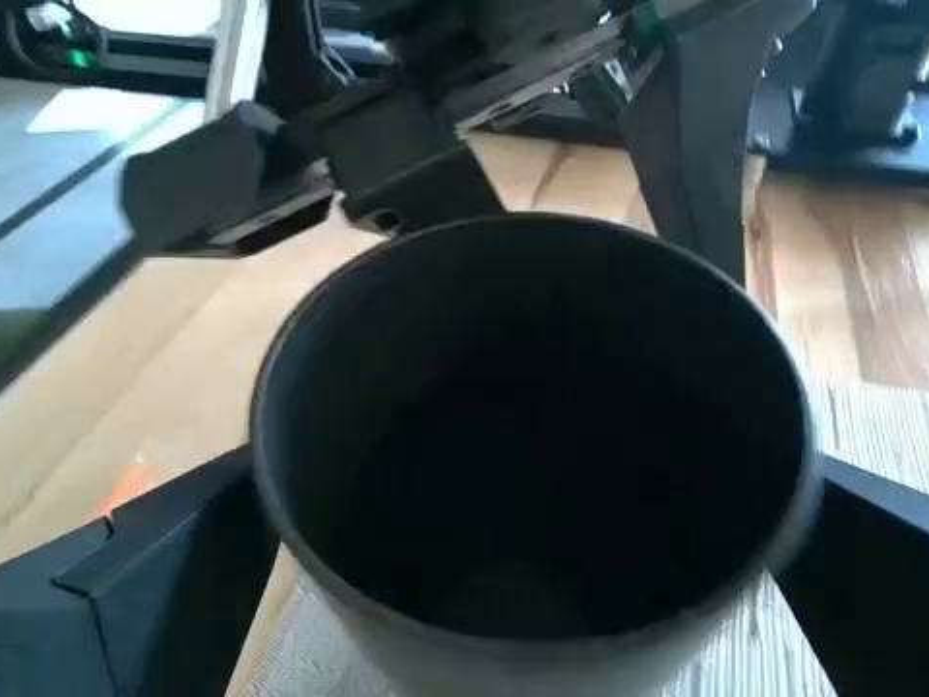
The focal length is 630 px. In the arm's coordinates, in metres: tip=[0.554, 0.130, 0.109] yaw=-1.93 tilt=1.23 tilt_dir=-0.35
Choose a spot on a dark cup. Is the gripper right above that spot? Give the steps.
Dark cup: at (537, 477)
Going straight down, the gripper lands at: (515, 625)
Offset right in the image ≈ 0.005 m
Offset up in the image ≈ 0.018 m
Image right, in the arm's axes = (cos(yaw), sin(yaw)) = (cos(-1.93), sin(-1.93)) = (-0.352, -0.936)
Image up, in the arm's axes = (-sin(yaw), cos(yaw)) = (0.936, -0.352)
Move = offset right × image right + offset up × image up = 0.005 × (-0.352, -0.936) + 0.018 × (0.936, -0.352) = (0.015, -0.011) m
Target = tip + move = (0.554, 0.130) + (0.015, -0.011) = (0.569, 0.119) m
Length of the move = √(0.015² + (-0.011)²) = 0.019 m
Lined up (within 0.02 m)? 0.019 < 0.02, so yes
